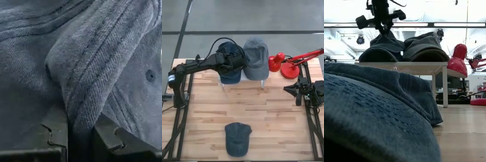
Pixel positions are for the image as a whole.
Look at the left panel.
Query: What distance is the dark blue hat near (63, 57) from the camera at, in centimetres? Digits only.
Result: 9.1
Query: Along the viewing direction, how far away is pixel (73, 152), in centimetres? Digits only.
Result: 8.5
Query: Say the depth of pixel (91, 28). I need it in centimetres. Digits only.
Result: 9.2
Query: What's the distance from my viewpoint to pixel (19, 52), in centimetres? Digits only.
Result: 10.5
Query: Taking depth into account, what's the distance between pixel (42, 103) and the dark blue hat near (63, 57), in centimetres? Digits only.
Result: 2.9
